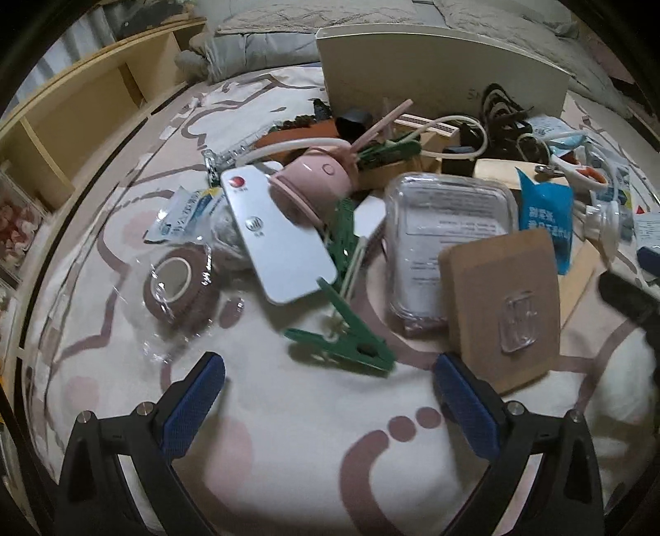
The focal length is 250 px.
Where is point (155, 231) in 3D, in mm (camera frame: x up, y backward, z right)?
(45, -184, -152)

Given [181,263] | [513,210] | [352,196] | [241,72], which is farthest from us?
[241,72]

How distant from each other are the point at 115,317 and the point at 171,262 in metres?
0.078

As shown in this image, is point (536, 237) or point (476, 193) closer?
point (536, 237)

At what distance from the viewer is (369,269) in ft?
0.479

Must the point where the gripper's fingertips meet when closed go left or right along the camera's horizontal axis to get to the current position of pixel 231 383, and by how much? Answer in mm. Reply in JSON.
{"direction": "left", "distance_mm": 48}

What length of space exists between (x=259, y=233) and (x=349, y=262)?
4.9cm

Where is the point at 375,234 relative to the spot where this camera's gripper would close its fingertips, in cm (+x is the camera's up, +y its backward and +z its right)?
(6.3, -1.5, 2.8)

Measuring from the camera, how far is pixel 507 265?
88 millimetres

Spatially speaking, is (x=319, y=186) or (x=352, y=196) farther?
(x=352, y=196)

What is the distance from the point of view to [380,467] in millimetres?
88

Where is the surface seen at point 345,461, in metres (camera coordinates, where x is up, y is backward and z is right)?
(-0.080, -0.092, 0.008)

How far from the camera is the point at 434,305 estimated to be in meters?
0.114

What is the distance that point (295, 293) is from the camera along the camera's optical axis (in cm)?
11.8

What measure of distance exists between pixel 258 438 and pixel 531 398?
140 mm

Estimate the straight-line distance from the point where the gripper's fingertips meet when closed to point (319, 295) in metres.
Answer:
0.029

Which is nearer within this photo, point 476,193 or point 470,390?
point 470,390

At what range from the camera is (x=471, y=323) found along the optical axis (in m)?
0.091

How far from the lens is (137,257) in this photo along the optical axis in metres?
0.171

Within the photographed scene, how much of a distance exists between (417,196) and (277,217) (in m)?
0.072

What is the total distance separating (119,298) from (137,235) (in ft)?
0.222

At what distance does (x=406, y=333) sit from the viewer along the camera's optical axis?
0.122 m

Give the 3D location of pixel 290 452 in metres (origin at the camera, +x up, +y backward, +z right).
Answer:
(-0.077, -0.095, -0.017)

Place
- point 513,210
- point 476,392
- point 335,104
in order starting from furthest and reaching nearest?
point 335,104 > point 513,210 > point 476,392

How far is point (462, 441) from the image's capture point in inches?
3.46

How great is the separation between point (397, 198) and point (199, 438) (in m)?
0.156

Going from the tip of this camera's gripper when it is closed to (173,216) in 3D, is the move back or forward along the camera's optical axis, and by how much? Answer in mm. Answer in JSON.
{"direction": "forward", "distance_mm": 60}
